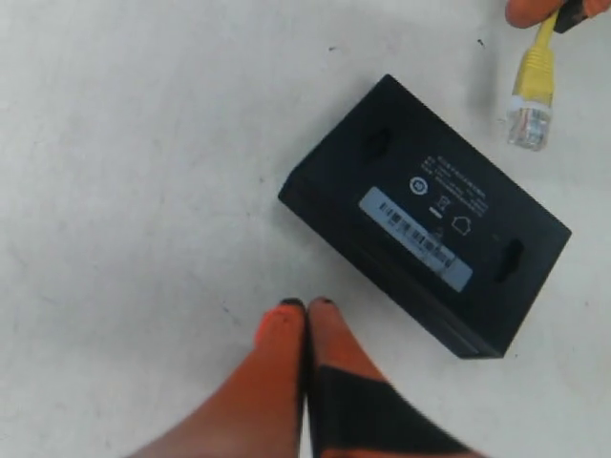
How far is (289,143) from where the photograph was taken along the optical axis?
0.539 ft

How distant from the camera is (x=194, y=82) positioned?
163 millimetres

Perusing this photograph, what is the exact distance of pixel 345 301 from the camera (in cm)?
15.2

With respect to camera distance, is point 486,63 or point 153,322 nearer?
point 153,322

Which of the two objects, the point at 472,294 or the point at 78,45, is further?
the point at 78,45

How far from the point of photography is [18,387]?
124 millimetres

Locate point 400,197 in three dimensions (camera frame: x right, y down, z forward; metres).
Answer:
(0.028, -0.003, 0.138)

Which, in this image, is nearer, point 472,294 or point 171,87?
point 472,294

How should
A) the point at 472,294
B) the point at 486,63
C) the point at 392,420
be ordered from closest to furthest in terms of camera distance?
the point at 392,420 < the point at 472,294 < the point at 486,63

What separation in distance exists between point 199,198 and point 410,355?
0.276ft

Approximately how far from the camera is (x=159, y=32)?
16.7 centimetres

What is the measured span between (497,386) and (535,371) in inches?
0.62

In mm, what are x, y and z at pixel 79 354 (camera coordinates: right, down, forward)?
(-61, 40, 129)

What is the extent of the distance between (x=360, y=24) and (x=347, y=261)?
98 millimetres

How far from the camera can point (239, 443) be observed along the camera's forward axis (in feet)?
0.199

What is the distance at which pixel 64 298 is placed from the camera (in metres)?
0.133

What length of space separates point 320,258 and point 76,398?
79mm

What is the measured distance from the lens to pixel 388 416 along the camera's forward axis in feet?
0.230

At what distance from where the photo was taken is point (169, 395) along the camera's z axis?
0.131 m

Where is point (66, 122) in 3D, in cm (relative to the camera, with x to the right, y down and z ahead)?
(-7.5, -2.7, 14.9)

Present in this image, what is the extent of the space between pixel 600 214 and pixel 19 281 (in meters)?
0.205

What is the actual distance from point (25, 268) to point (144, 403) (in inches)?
1.98

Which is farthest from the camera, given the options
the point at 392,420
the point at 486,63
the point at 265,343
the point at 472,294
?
the point at 486,63
